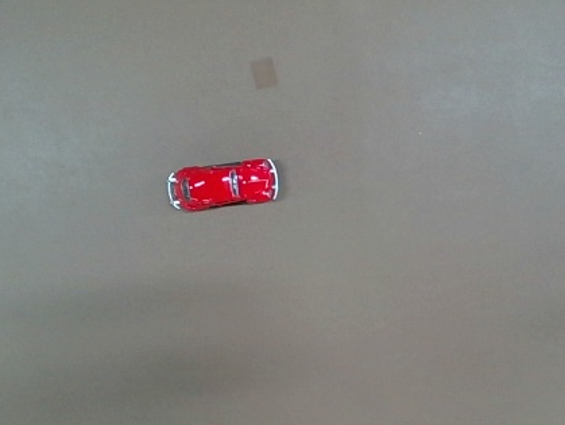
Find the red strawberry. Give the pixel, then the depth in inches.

I don't see a red strawberry.

Point to the toy, then give the depth in inches.

(224,185), 22 inches

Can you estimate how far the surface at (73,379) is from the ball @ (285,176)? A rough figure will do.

I can't tell, because I don't see any ball.

At what distance from the camera does the surface at (161,142) appear? A rough figure will do.

about 23 inches

